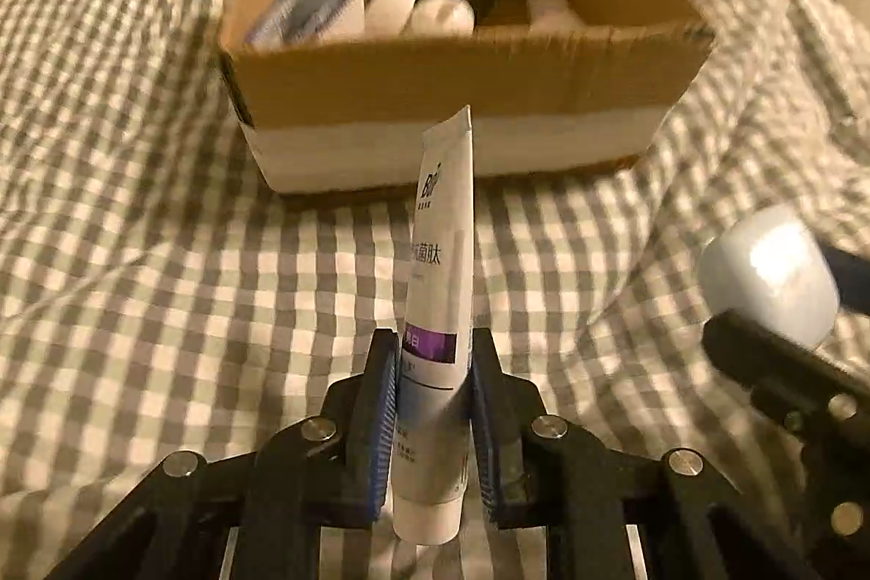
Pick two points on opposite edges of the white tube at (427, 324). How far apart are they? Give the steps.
Actual span ≈ 1.7 cm
Edge pixels: (403, 323), (473, 328)
Span in pixels = √((473 - 403)² + (328 - 323)²) = 70 px
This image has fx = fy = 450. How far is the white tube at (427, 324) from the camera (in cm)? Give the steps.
Depth = focal length × actual span / span in pixels = 450 × 1.7 / 70 = 10.9 cm
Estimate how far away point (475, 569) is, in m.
0.115
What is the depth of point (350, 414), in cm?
8.9
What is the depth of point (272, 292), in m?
0.198
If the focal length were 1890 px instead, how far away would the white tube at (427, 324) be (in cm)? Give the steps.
Depth = focal length × actual span / span in pixels = 1890 × 1.7 / 70 = 45.9 cm
